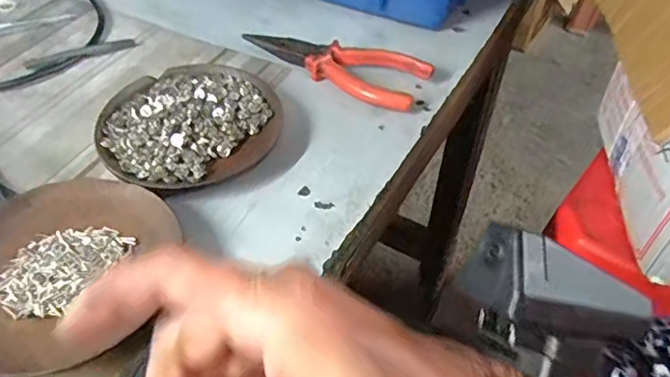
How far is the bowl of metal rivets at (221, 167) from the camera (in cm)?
35.1
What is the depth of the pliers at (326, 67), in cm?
40.3
